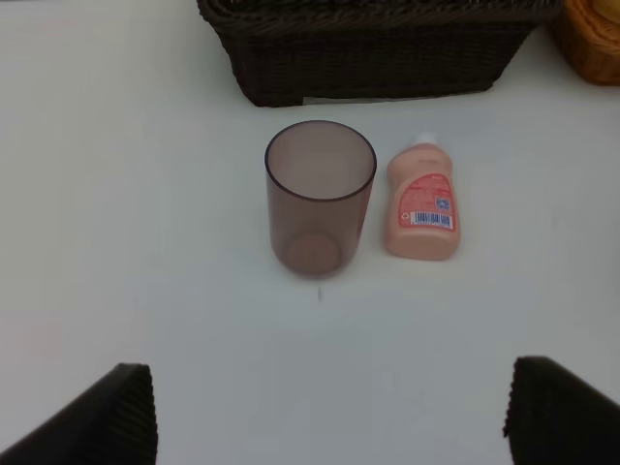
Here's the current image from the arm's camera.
> Which way should a wrist camera swing, right or left, to re-center its view from the mauve cup to the pink bottle at (422,225)?
Right.
> To move the pink bottle at (422,225) to the centre of the picture, should it be slid left or right?
Left.
